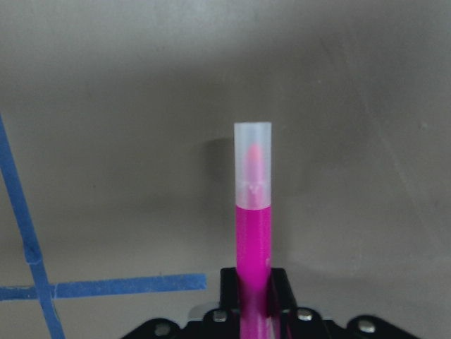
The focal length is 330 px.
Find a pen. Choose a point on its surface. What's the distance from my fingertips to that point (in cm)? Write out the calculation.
Where the fingertips would meet: pixel (252, 288), depth ≈ 16.0 cm
Pen: pixel (252, 135), depth ≈ 13.3 cm
Ahead = object depth - fingertip depth = 13.3 - 16.0 = -2.7 cm
Right of the fingertips ≈ -0.2 cm
Down from the fingertips ≈ -7.2 cm
Total distance = sqrt(ahead^2 + right^2 + down^2) = sqrt((-2.7)^2 + (-0.2)^2 + (-7.2)^2) = 7.7 cm
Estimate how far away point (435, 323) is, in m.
0.165
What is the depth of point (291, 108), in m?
0.155
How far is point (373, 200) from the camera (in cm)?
15.8
